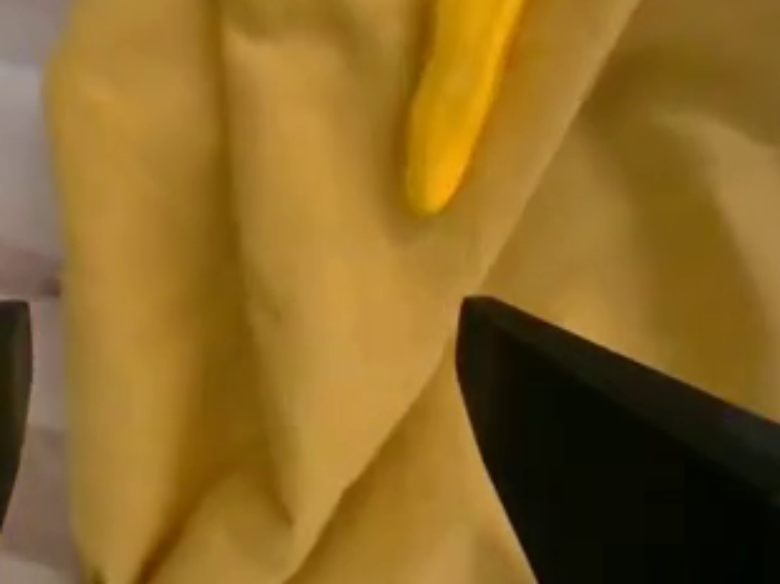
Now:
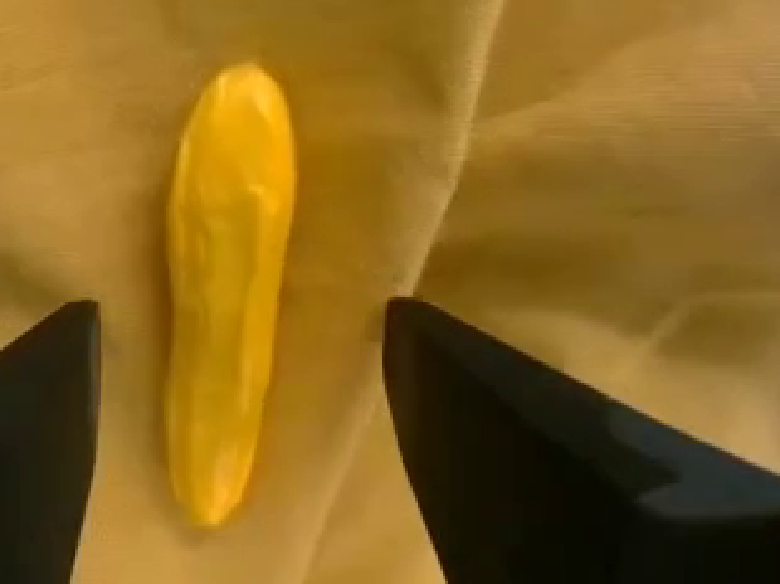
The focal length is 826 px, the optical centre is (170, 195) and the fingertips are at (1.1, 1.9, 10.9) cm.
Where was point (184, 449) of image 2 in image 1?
[421, 145]
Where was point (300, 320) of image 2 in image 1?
[519, 67]
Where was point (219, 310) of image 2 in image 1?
[471, 33]
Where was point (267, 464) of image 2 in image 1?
[475, 173]
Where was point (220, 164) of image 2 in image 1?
out of view
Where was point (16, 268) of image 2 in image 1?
out of view
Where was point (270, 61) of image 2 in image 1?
out of view
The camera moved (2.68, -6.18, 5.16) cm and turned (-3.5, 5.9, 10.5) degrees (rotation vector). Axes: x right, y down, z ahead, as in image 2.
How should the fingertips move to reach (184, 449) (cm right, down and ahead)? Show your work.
In image 1: (421, 145)
Lens distortion: small
With the camera's turn undone = (421, 145) rotated by (3.5, -5.9, -10.5) degrees = (315, 60)
Parallax in y = 60 − 449 = -389 px
Pixels from centre = 60 − 195 = -135 px
Depth = (focal length × move down − pixels from centre × move ahead) / parallax = (826 × (-6.18) − (-135) × 5.16) / (-389) = (-5104.68 − (-696.6)) / (-389) = -4408.08 / (-389) = 11.3 cm
Right of the camera = (x − centre x) × depth / focal length = (184 − 170) × 11.3 / 826 = 0.2 cm
Down from the camera = (y − centre y) × depth / focal length = (449 − 195) × 11.3 / 826 = 3.5 cm
From the fingertips = (right, down, depth) − fingertips = (0.2, 3.5, 11.3) − (1.1, 1.9, 10.9) = (-0.9, 1.6, 0.4) cm
Is that point where the fingertips would close? maybe
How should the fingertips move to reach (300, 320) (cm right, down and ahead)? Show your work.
In image 1: (519, 67)
Lens distortion: small
With the camera's turn undone = (519, 67) rotated by (3.5, -5.9, -10.5) degrees = (394, -32)
Parallax in y = -32 − 320 = -352 px
Pixels from centre = -32 − 195 = -227 px
Depth = (focal length × move down − pixels from centre × move ahead) / parallax = (826 × (-6.18) − (-227) × 5.16) / (-352) = (-5104.68 − (-1171.32)) / (-352) = -3933.36 / (-352) = 11.2 cm
Right of the camera = (x − centre x) × depth / focal length = (300 − 170) × 11.2 / 826 = 1.8 cm
Down from the camera = (y − centre y) × depth / focal length = (320 − 195) × 11.2 / 826 = 1.7 cm
From the fingertips = (right, down, depth) − fingertips = (1.8, 1.7, 11.2) − (1.1, 1.9, 10.9) = (0.7, -0.2, 0.3) cm
Is that point where the fingertips would close? yes
